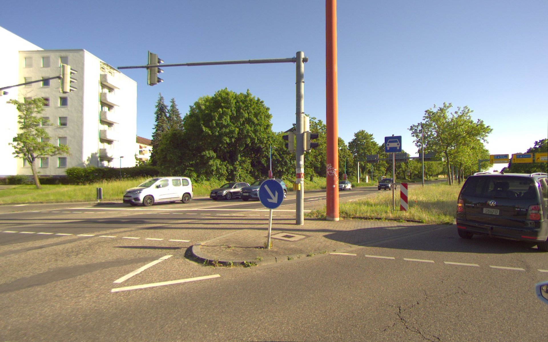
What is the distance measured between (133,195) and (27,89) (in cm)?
3807

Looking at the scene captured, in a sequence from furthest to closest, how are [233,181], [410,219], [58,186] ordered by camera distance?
[233,181], [58,186], [410,219]

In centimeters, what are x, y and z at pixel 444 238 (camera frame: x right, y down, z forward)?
(409, 152, 682)

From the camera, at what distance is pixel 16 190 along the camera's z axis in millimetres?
27045

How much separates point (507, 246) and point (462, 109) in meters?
36.5

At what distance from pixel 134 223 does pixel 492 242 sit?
10.1 metres

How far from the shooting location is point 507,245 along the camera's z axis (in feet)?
20.2

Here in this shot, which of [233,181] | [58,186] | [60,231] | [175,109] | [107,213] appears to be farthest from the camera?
[175,109]

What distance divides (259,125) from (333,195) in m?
27.2

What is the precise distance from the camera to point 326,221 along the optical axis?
9.31 meters

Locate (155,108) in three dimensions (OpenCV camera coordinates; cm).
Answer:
(-2842, -1462, 6607)

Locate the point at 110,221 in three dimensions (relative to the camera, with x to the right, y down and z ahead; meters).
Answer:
(-5.85, 1.65, 9.90)

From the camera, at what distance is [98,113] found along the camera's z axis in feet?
141

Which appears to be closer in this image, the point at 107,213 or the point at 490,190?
the point at 490,190

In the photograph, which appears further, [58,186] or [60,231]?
[58,186]

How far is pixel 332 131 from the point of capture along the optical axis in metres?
9.84

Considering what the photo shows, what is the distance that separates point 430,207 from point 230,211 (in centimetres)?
816

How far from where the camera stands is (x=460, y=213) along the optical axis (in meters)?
6.25

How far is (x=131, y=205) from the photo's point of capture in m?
17.0

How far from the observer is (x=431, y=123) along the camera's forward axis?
39384mm

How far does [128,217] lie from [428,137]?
1544 inches

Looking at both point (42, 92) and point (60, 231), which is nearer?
point (60, 231)

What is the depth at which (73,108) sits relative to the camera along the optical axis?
39725 millimetres
